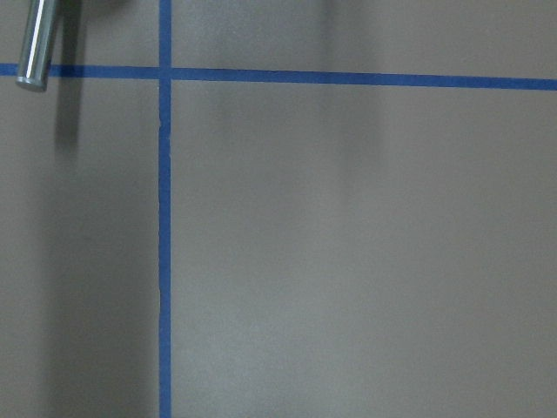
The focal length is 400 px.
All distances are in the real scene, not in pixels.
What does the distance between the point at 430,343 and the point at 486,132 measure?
0.642 ft

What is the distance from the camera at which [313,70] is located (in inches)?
13.62

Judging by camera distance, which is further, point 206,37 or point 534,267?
point 534,267

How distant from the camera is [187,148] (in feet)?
1.110

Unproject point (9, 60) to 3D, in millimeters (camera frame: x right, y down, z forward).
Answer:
(-219, -119, 325)

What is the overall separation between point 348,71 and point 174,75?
0.486ft

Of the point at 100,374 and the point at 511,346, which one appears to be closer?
the point at 100,374

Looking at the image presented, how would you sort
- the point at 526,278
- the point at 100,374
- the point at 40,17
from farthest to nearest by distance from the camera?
the point at 526,278
the point at 100,374
the point at 40,17

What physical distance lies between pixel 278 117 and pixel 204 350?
0.687 feet

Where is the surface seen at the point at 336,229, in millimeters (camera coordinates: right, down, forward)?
(50, 19, 351)

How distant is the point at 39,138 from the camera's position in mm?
328

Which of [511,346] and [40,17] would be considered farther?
[511,346]

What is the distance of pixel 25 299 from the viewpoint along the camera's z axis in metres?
0.330

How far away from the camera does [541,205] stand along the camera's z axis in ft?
1.204

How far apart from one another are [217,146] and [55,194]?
0.138m

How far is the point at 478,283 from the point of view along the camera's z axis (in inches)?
14.32

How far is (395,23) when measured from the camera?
1.152ft

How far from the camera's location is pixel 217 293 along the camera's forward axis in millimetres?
344

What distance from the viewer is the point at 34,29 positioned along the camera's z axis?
0.902 ft

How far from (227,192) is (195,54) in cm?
11.9

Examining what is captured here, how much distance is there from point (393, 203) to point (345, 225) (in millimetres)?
48

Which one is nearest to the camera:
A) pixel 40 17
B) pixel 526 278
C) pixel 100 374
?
pixel 40 17

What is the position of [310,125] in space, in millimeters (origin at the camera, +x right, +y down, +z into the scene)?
(26, -71, 347)
